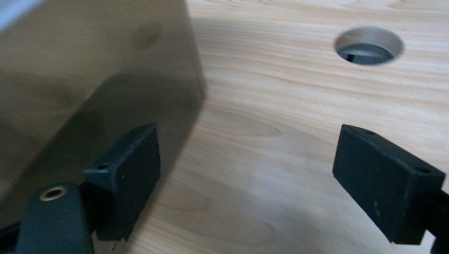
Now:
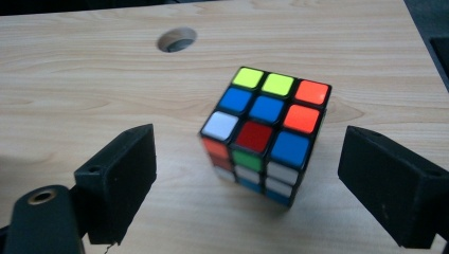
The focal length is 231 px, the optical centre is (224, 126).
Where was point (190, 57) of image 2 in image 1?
[402, 79]
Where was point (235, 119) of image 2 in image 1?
out of view
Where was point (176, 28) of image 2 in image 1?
[359, 26]
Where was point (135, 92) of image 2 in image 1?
[321, 122]
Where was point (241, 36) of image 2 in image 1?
out of view
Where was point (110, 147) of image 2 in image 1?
on the gripper
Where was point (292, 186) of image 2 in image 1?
out of view
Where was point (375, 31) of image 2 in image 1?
out of view
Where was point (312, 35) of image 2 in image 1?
out of view
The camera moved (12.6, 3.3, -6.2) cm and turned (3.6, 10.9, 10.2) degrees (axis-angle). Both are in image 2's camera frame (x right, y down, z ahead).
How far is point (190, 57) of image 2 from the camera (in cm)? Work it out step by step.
Same point in image 1: (402, 79)
Lens distortion: small
With the camera's turn undone = (402, 79) rotated by (-3.6, -10.9, -10.2) degrees = (331, 75)
Parallax in x = 331 - 190 = 141 px
Pixels from centre = 331 - 224 = 107 px
Depth = (focal length * move right - pixels from centre * move ahead) / parallax = (231 * 12.6 - 107 * (-6.2)) / 141 = (2910.6 - (-663.4)) / 141 = 3574 / 141 = 25.3 cm
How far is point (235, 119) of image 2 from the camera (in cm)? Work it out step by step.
Same point in image 1: out of view, so can't triangulate
Estimated depth ~ 12.1 cm
